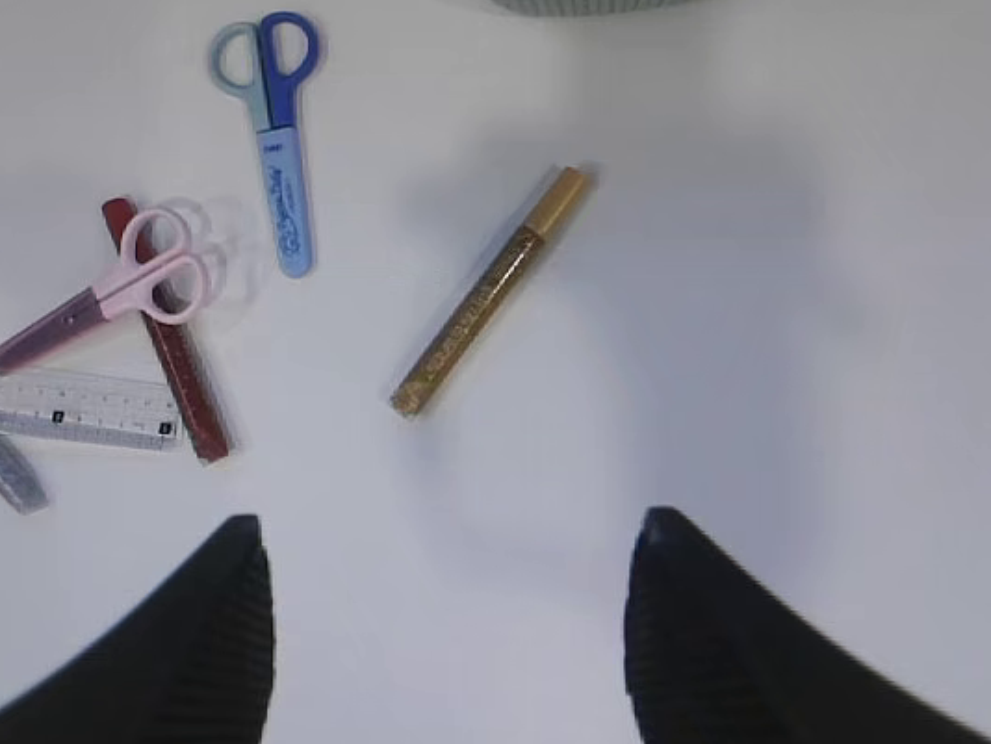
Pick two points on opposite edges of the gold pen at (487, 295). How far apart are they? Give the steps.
True size ≈ 13.0 cm
Opposite edges: (399, 412), (580, 173)
Size in the image = sqrt((580 - 399)^2 + (412 - 173)^2) = 300 px
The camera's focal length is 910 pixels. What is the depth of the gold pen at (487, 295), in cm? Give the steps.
Depth = focal length * true size / size in the image = 910 * 13.0 / 300 = 39.4 cm
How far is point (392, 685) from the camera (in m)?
0.397
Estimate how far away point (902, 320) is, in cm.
37.5
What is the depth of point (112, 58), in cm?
44.3
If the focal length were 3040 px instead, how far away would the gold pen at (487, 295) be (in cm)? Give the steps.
Depth = focal length * true size / size in the image = 3040 * 13.0 / 300 = 131.7 cm
